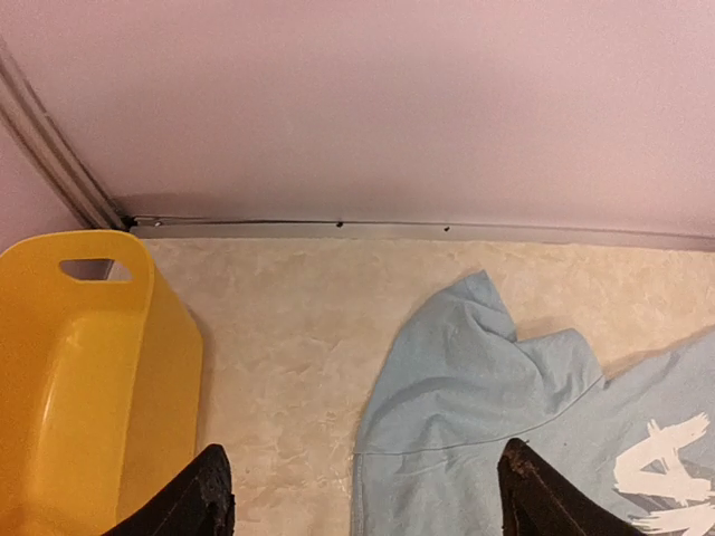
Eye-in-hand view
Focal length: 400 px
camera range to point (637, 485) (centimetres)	22.3
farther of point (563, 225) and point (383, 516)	point (563, 225)
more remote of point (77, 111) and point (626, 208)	point (626, 208)
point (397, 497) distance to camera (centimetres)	24.7
